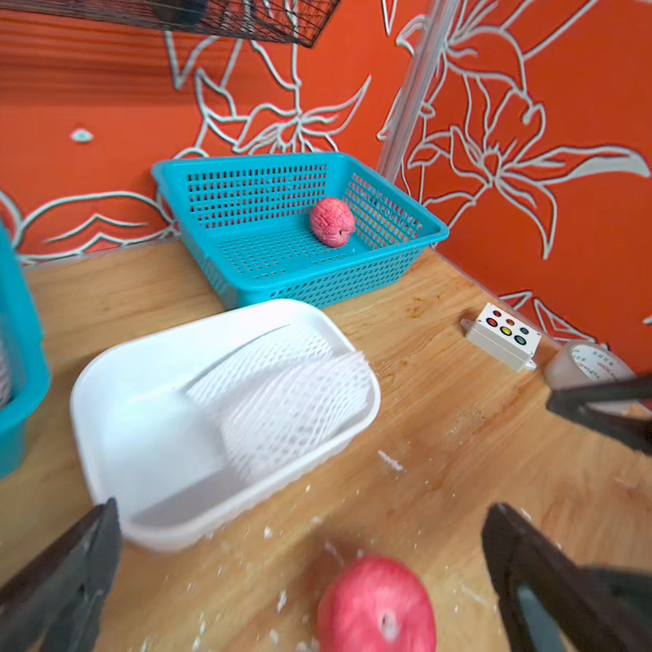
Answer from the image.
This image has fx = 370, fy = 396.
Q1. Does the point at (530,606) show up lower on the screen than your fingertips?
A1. Yes.

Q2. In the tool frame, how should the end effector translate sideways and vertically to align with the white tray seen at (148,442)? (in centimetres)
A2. It's 13.9cm to the left and 15.3cm down in the gripper's frame.

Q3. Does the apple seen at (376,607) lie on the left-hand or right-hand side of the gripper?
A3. Right, that's it.

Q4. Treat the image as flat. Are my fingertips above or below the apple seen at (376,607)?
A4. The fingertips appear above the apple seen at (376,607) in the image.

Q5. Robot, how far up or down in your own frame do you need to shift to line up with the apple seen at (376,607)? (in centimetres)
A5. About 16.1cm down.

